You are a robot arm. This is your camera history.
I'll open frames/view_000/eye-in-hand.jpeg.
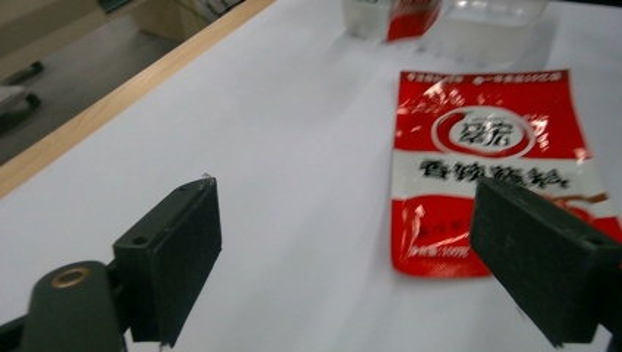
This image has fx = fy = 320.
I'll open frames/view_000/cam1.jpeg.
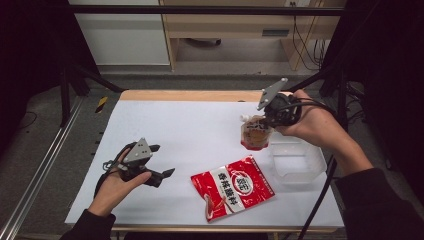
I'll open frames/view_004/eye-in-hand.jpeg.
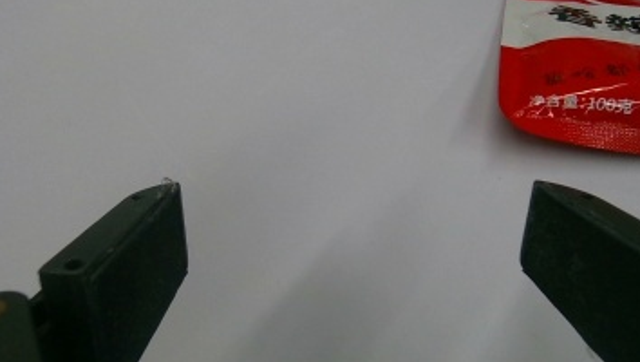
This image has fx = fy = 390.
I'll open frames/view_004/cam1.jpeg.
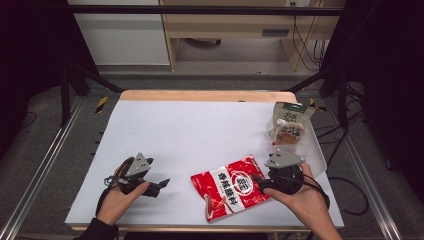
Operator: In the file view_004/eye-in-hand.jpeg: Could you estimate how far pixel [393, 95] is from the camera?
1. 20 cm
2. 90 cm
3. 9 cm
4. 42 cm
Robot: 1
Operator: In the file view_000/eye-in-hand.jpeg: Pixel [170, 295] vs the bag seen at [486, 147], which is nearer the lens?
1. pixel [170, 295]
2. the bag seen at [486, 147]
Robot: 1
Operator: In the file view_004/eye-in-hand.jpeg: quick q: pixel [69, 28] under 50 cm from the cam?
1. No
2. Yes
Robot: 2
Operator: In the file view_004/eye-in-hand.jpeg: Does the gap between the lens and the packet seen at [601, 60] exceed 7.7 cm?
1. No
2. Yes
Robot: 2
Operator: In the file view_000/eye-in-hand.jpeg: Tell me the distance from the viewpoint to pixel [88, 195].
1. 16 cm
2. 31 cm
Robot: 2
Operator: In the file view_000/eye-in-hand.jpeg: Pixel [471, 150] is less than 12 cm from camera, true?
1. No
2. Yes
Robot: 1
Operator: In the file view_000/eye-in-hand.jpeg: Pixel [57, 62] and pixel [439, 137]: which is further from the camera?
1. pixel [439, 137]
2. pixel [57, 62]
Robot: 2
